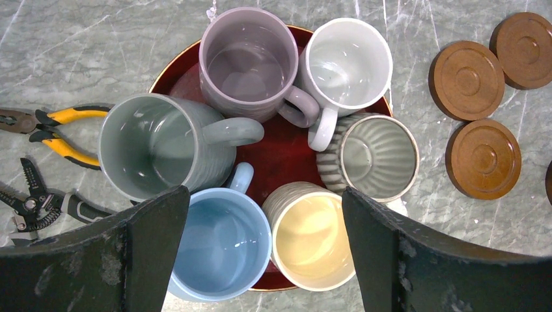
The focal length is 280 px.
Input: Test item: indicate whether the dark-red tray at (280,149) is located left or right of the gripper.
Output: right
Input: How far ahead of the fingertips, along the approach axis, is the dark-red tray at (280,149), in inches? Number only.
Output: 5.6
